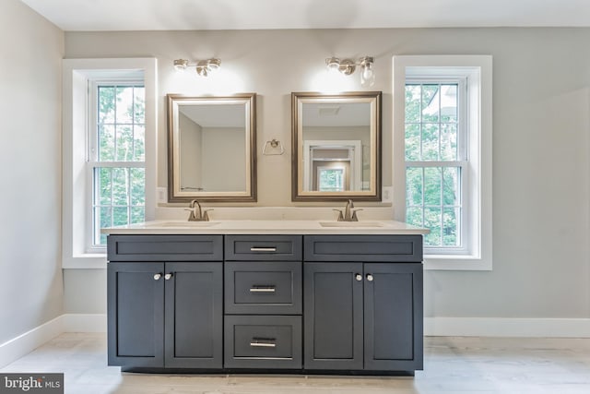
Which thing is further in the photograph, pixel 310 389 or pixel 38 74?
pixel 38 74

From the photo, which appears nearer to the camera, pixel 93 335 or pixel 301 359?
pixel 301 359

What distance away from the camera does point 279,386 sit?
67.3 inches

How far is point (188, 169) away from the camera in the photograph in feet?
7.88

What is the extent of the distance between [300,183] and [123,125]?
61.6 inches

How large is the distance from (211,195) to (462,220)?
2.02m

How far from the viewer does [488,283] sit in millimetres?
2355

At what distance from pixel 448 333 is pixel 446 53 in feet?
7.06

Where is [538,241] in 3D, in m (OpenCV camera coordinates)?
(1.87, 0.34, 2.33)

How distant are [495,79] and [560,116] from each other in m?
0.56

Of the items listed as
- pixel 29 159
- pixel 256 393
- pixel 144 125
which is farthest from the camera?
pixel 144 125

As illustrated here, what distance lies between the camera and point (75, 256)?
7.86 feet

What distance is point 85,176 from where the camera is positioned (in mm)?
2508

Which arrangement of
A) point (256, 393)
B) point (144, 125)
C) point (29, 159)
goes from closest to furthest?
point (256, 393) → point (29, 159) → point (144, 125)

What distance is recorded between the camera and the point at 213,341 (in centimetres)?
174

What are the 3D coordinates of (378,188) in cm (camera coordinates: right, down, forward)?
(64, -6, 235)

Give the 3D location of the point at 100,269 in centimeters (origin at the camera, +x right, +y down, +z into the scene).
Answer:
(-153, 57, 240)

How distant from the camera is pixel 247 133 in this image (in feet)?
7.77

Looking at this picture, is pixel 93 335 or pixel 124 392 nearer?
pixel 124 392

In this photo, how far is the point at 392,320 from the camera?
1.72 metres

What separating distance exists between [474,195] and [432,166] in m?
0.38

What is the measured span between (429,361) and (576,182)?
176 centimetres

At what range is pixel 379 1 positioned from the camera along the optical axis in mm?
2031
